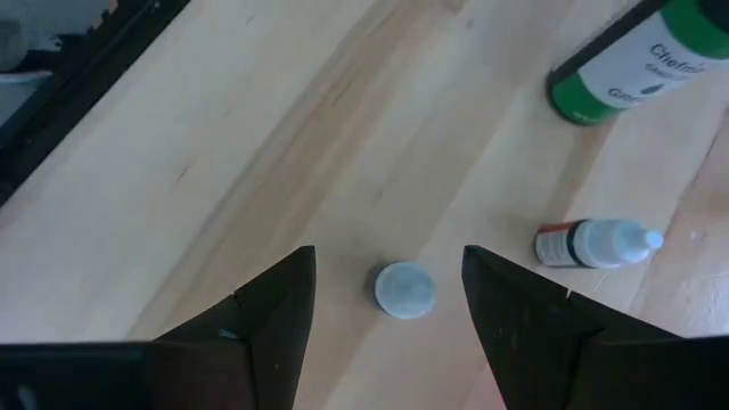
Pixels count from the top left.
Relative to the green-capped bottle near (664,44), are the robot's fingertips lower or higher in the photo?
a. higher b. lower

b

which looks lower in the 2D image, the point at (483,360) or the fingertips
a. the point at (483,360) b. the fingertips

a

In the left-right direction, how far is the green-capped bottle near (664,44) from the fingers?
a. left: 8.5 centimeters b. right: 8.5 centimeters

b

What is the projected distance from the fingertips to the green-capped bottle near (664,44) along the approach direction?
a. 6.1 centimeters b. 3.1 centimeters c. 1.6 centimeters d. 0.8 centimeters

b

